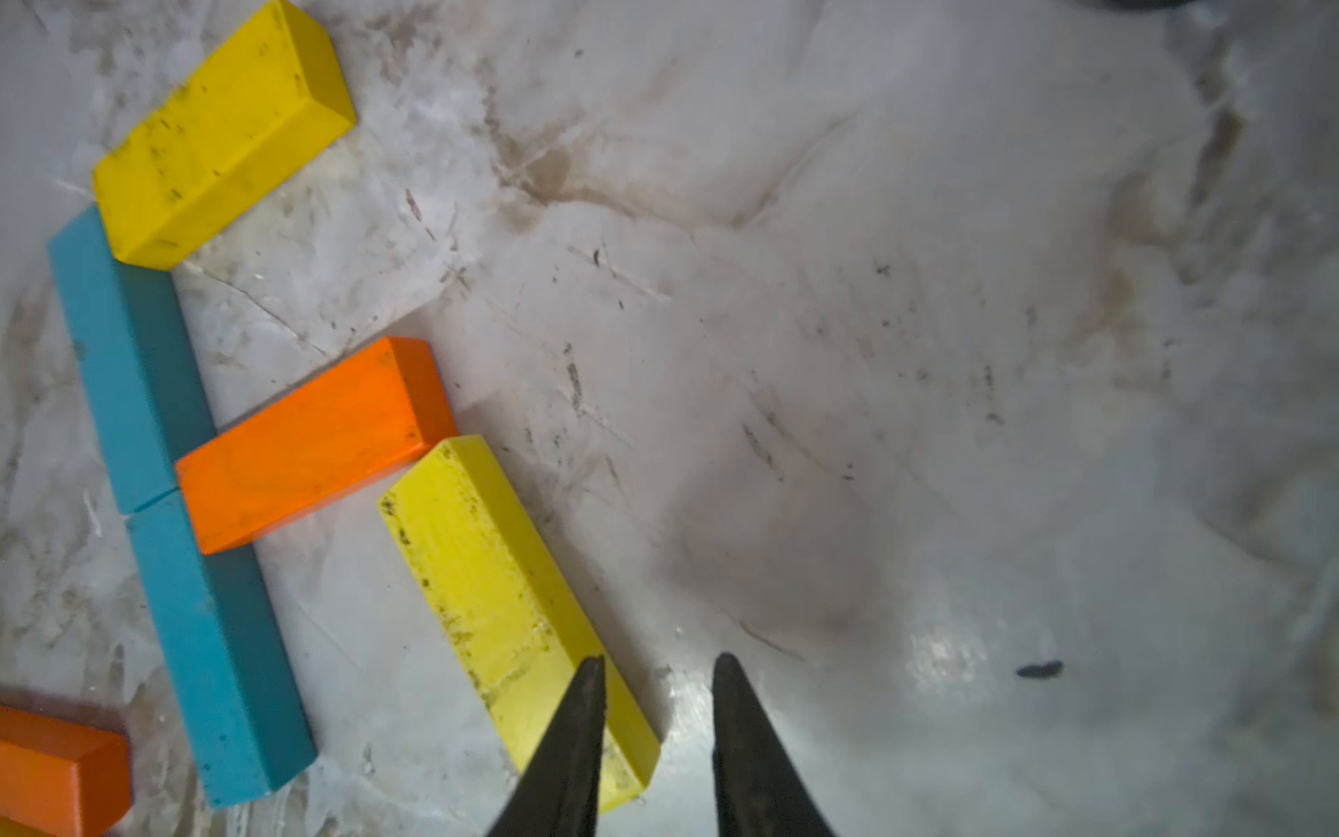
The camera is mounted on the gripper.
the orange block @ (360, 420) width, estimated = 3.0 centimeters.
